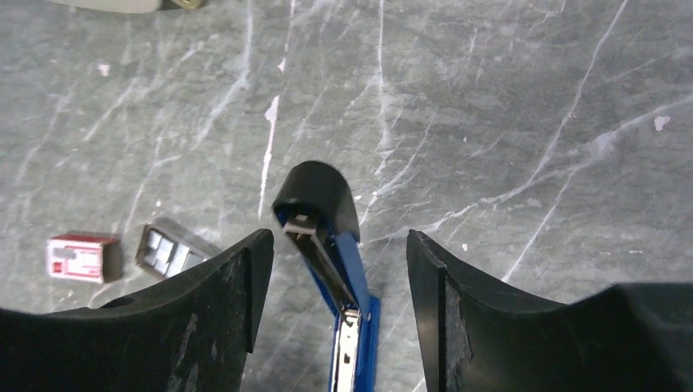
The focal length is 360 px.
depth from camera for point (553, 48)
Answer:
9 inches
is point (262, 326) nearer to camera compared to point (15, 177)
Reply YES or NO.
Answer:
YES
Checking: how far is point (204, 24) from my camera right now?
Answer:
12 inches
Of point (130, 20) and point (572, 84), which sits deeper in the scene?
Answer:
point (130, 20)
